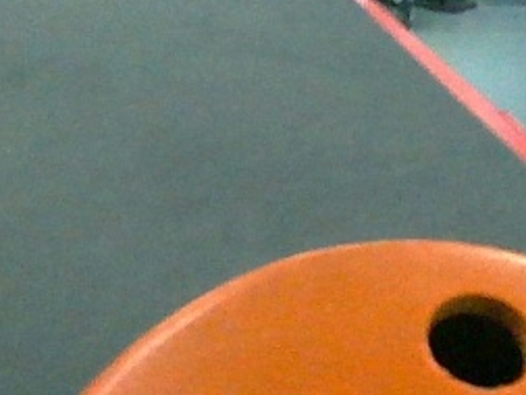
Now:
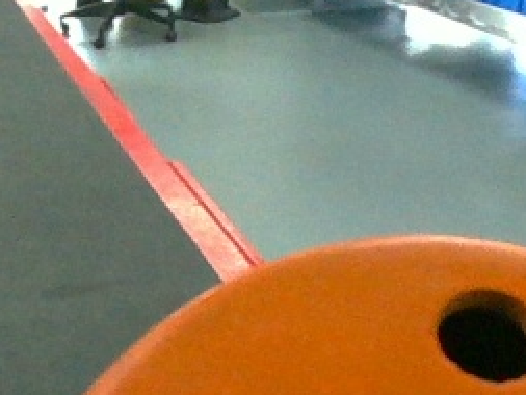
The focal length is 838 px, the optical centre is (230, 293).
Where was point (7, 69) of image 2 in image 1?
[384, 89]
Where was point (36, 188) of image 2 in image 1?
hidden
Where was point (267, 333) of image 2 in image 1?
moved
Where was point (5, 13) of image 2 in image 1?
[347, 13]
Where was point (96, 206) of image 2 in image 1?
out of view
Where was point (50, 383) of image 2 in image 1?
out of view
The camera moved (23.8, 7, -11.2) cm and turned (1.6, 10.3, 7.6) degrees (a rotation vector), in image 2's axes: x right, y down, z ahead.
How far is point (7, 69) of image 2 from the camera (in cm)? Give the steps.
In image 1: (384, 89)
Lens distortion: small
With the camera's turn undone = (384, 89) rotated by (-1.6, -10.3, -7.6) degrees = (206, 108)
Disparity in x = 206 - 7 = 199 px
Pixels from centre = 206 - 230 = -24 px
Depth = (focal length × move right - pixels from centre × move ahead) / disparity = (838 × 23.8 - (-24) × (-11.2)) / 199 = (19944.4 - 268.8) / 199 = 19675.6 / 199 = 98.9 cm
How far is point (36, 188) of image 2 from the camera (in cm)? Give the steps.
In image 1: hidden, so can't triangulate
Depth by eye ≈ 70.2 cm
